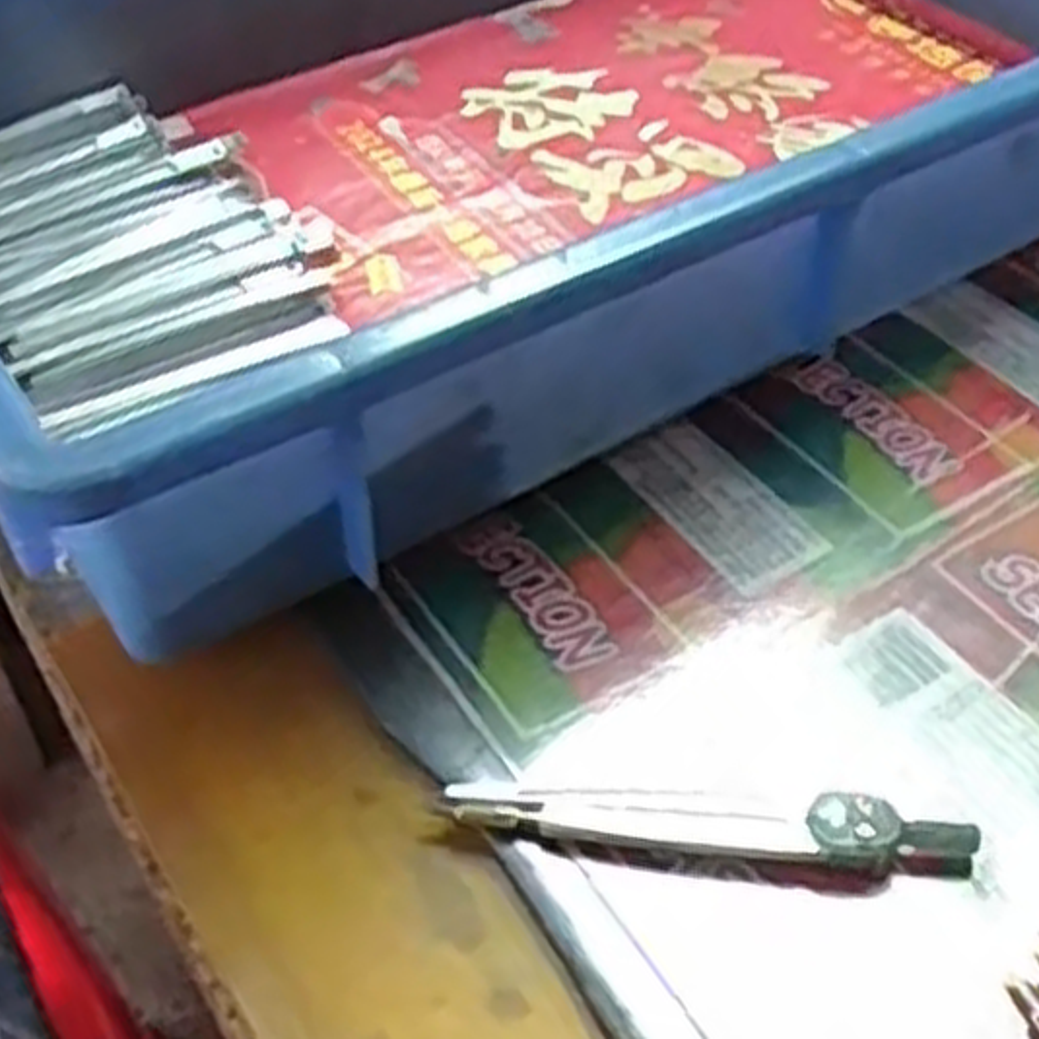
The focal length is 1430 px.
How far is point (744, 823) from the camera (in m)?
0.292
